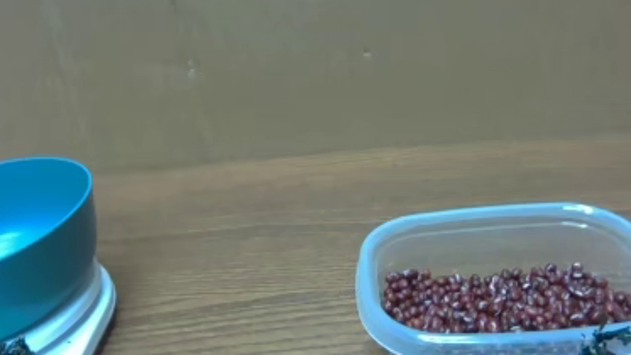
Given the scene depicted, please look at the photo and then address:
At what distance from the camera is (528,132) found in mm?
616

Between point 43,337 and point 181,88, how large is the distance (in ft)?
1.094

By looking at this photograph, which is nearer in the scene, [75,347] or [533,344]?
[533,344]

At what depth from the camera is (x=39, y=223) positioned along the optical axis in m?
0.427

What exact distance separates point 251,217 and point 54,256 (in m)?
0.214

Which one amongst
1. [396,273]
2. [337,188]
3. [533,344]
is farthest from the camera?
[337,188]

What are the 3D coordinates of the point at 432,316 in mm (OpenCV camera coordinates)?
(66, 79, 316)

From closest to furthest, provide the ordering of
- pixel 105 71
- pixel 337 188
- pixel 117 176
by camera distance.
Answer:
pixel 337 188, pixel 105 71, pixel 117 176

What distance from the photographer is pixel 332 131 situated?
2.048 ft

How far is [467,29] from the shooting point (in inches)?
22.30

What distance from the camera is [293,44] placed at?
0.581 metres

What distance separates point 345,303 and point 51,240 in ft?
0.654

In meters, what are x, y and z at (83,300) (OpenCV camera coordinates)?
(-0.156, 0.082, 0.367)

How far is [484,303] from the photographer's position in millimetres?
314

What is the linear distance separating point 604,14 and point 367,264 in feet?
1.368

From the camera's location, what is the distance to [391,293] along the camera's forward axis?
33.3 cm

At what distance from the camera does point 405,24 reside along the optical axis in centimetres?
56.7

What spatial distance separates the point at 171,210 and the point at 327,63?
0.736 feet

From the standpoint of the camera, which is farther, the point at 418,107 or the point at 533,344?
the point at 418,107

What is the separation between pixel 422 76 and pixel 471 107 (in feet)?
0.215

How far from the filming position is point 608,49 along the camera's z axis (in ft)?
1.869

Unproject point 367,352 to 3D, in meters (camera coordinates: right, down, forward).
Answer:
(0.033, 0.111, 0.350)

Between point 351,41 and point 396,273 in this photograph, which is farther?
point 351,41
